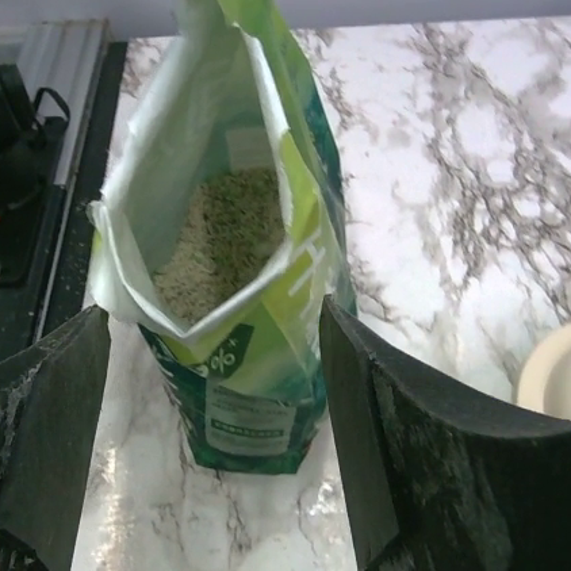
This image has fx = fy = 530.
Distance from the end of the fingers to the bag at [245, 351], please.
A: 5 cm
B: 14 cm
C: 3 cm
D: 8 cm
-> C: 3 cm
